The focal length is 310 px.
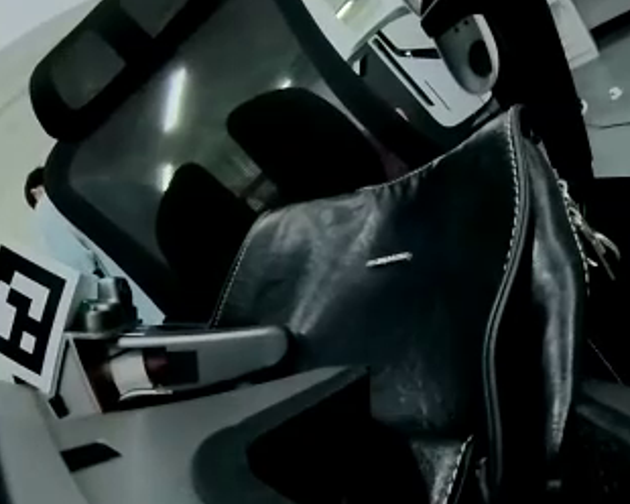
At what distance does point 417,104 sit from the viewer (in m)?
1.729

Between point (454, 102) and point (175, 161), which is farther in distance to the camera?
point (454, 102)

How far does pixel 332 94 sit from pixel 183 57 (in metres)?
0.258

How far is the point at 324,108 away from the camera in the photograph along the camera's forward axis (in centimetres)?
41.5

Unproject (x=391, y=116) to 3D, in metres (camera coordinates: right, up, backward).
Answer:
(0.097, 0.191, -0.400)

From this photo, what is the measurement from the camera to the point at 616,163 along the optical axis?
676 millimetres

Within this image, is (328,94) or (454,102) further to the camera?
(454,102)

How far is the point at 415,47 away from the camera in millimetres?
1468

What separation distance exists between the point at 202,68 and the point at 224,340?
16.65 inches

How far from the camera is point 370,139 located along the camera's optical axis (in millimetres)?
409

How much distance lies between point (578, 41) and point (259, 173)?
2242 millimetres

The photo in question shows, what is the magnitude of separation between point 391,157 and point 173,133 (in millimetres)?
328

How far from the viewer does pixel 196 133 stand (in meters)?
0.455

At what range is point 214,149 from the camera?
0.449m

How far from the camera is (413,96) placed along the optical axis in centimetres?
170.6

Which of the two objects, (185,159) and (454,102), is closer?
(185,159)

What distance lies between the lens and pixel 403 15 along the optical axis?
138.8 centimetres

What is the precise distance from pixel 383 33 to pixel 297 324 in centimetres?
185.7

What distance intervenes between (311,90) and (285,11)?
0.505 ft

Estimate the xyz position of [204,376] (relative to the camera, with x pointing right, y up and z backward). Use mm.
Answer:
(-78, -82, -214)

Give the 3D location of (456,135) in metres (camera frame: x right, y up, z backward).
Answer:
(0.847, 0.747, -1.697)
